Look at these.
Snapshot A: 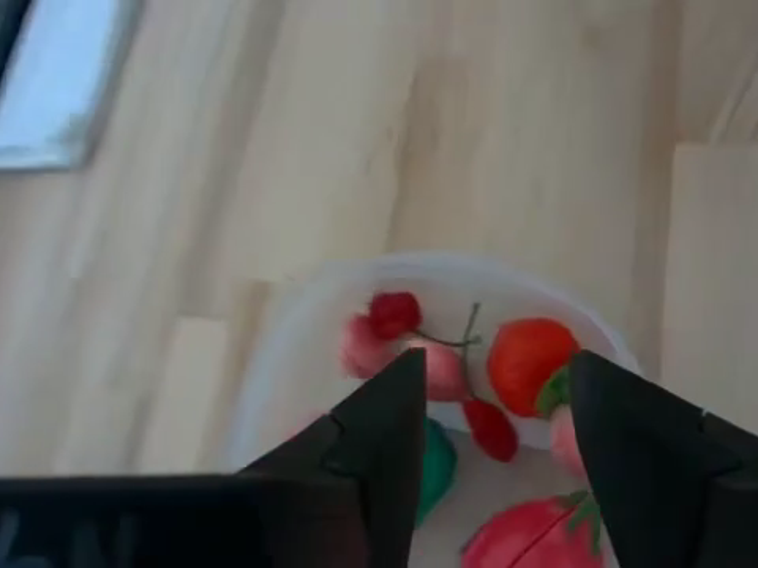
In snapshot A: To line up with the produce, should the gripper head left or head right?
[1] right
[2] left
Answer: [1] right
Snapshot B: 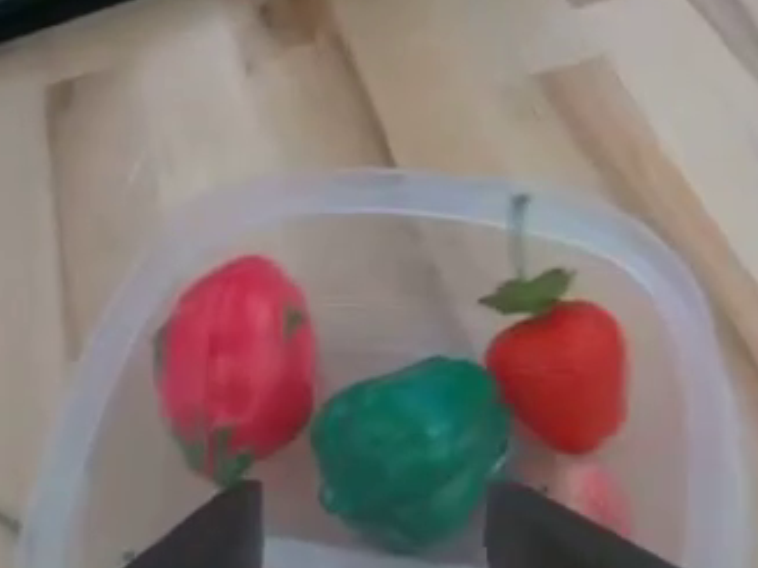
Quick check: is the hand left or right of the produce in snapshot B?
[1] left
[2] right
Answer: [2] right
